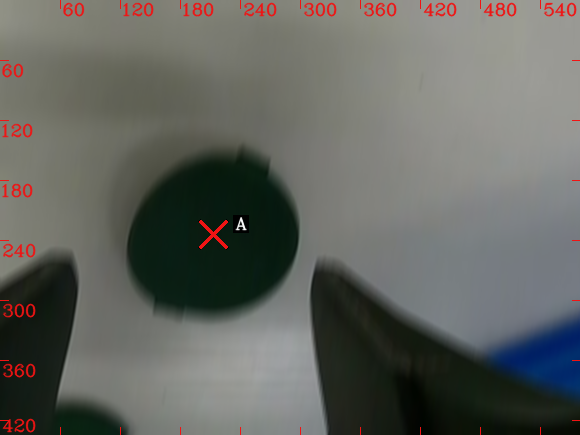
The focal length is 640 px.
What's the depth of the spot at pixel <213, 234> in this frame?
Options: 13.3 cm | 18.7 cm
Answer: 18.7 cm
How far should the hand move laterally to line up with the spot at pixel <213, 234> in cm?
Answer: right by 0.6 cm
